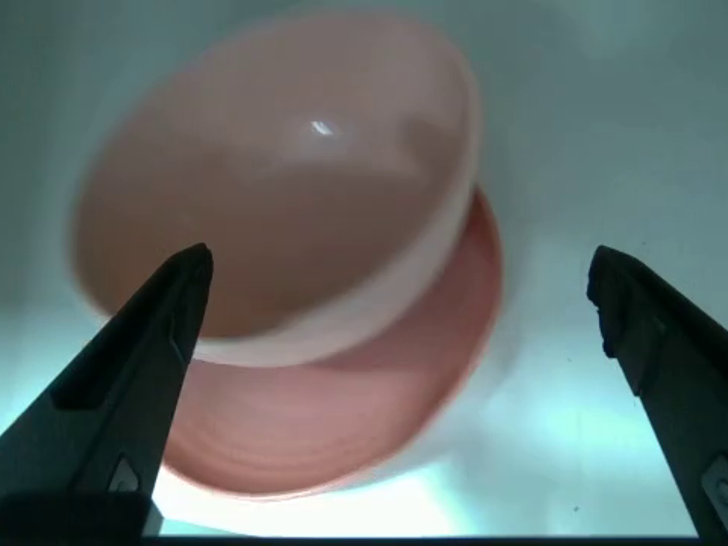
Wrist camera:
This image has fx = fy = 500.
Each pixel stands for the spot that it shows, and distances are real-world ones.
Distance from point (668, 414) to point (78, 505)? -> 0.095 meters
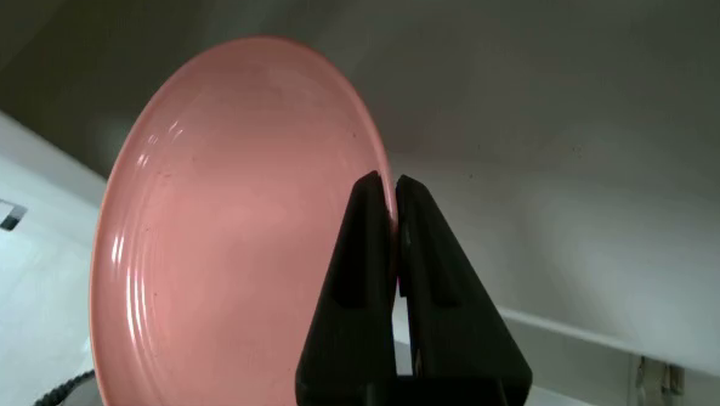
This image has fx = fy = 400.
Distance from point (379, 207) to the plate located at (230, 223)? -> 0.090 meters
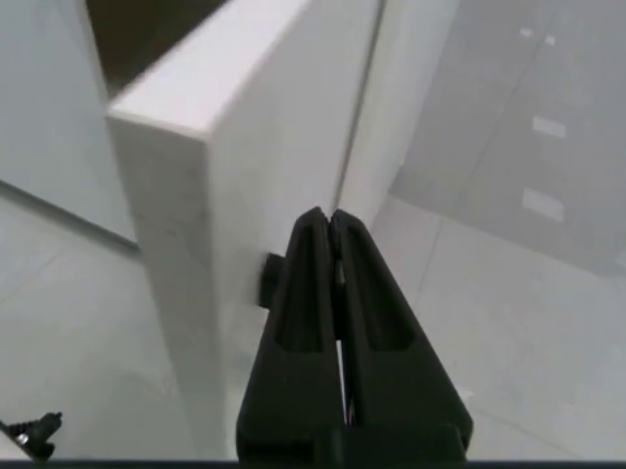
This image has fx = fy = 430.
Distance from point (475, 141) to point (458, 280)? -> 0.343 meters
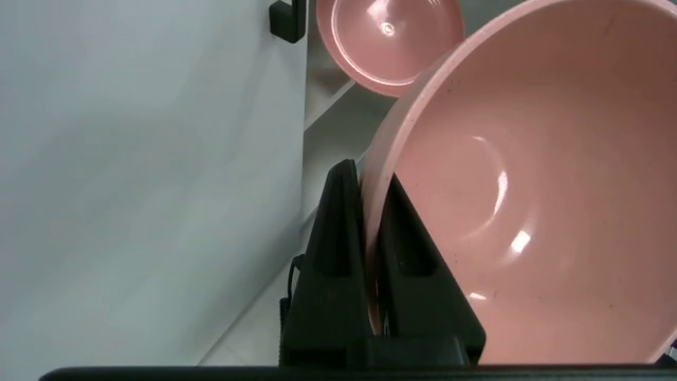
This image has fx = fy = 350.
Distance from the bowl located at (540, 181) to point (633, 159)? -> 0.037 meters
